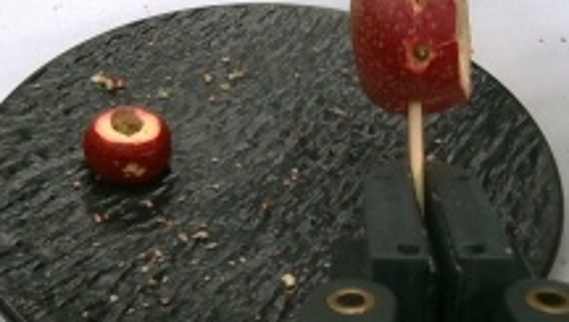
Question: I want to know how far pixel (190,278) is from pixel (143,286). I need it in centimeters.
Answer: 1.4 cm.

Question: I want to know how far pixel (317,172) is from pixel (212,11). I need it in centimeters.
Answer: 11.1 cm.

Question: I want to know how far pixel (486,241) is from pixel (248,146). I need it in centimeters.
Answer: 16.2 cm.

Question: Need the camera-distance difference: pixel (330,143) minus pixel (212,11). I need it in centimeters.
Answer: -5.2 cm.

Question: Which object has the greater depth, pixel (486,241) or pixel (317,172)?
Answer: Pixel (317,172).

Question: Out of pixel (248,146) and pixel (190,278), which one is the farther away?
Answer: Pixel (248,146).

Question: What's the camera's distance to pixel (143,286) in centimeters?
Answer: 17.6 cm.

